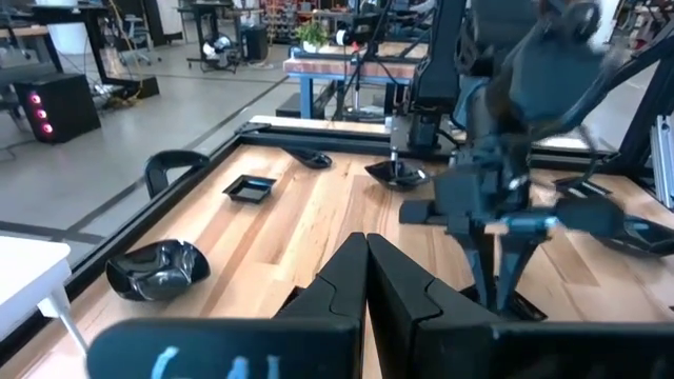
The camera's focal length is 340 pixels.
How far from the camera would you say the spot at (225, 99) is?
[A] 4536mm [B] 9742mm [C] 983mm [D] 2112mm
[A]
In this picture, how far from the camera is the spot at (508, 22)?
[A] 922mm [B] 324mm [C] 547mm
[B]
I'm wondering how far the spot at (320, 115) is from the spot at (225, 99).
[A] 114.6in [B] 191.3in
[A]
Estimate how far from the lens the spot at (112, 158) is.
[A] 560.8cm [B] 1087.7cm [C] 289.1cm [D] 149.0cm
[C]
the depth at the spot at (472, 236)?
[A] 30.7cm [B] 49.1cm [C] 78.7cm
[A]
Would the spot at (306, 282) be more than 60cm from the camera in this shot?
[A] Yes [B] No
[B]
